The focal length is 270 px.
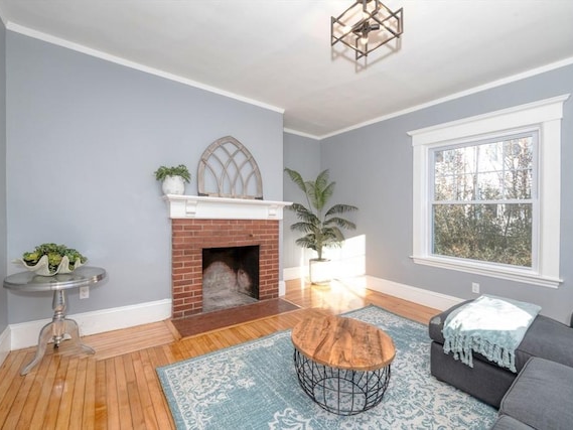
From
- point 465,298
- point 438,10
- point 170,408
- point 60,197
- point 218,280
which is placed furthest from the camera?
point 218,280

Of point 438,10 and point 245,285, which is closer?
point 438,10

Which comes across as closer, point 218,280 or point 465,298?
point 465,298

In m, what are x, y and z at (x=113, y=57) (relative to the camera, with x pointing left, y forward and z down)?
(1.72, 2.62, -1.56)

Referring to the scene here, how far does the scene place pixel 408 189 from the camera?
3732 mm

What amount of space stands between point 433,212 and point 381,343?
8.32 feet

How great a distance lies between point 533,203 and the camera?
278 centimetres

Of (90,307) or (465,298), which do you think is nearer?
(90,307)

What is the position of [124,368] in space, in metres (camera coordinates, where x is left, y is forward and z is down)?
(1.24, 2.03, 1.17)

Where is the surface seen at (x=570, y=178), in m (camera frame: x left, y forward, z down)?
(-2.65, 2.50, -0.34)

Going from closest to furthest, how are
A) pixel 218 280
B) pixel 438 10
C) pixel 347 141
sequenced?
pixel 438 10
pixel 218 280
pixel 347 141

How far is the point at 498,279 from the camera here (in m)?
2.95

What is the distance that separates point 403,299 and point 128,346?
333 centimetres

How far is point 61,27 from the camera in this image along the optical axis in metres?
2.22

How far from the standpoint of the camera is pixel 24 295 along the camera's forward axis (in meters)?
2.27

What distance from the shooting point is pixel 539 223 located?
2718mm

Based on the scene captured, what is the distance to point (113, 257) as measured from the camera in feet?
8.66

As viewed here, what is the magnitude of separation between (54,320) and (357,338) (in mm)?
2358

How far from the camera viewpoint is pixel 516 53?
2448 millimetres

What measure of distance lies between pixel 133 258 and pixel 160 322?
756mm

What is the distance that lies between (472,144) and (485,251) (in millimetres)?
1286

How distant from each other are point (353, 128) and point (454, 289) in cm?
280

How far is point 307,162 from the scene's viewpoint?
4979 millimetres
